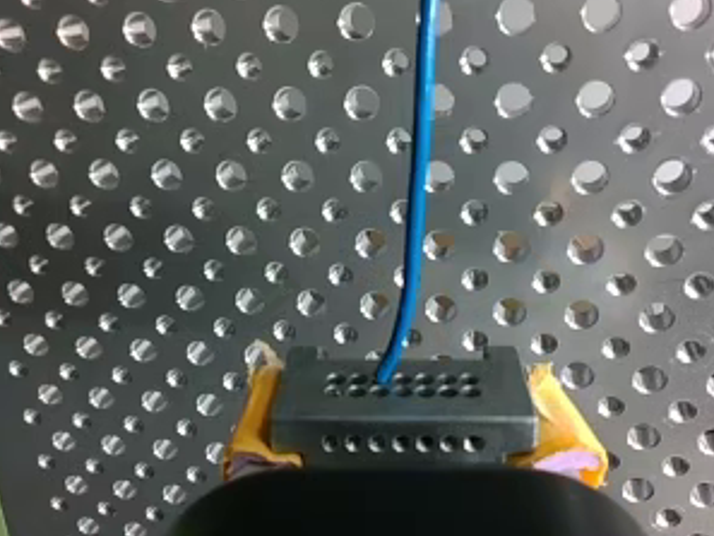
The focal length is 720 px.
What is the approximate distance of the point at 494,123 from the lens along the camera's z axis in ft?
0.62

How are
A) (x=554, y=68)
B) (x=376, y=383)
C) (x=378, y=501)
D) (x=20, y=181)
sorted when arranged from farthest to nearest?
1. (x=20, y=181)
2. (x=554, y=68)
3. (x=376, y=383)
4. (x=378, y=501)

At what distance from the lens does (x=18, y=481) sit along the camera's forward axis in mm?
286

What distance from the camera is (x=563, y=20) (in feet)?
0.58

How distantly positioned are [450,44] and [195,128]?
0.08 metres

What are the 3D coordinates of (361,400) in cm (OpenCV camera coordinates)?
(0.1, 2.0, 10.9)

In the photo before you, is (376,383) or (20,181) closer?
(376,383)

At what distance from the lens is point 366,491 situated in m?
0.08

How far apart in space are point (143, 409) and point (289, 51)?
5.33 inches

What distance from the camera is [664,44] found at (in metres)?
0.17

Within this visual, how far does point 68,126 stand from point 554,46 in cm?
14.0

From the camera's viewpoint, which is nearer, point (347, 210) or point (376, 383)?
point (376, 383)

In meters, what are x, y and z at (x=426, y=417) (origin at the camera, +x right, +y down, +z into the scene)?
(0.010, 0.022, 0.105)

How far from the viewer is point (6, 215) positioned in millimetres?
237

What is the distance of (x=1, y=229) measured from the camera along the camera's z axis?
0.24m

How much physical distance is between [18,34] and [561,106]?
0.15 meters

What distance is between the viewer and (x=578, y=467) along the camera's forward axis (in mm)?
110

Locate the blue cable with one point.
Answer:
(414,198)
